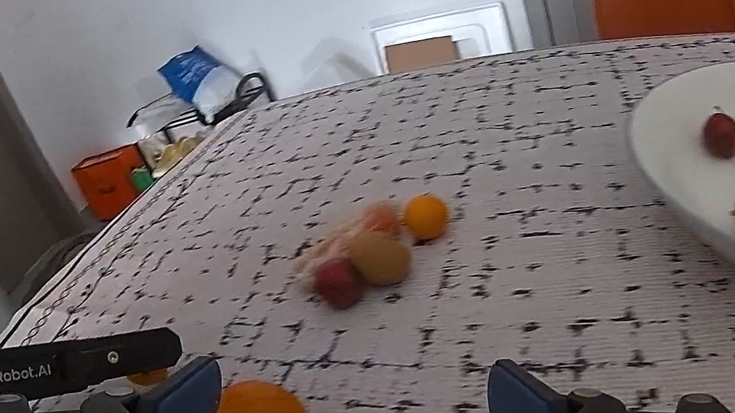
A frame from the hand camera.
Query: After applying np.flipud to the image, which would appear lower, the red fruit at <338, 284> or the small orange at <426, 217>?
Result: the small orange
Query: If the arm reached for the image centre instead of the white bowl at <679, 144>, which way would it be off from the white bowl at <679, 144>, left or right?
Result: left
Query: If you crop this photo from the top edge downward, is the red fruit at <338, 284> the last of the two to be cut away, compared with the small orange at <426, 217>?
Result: yes
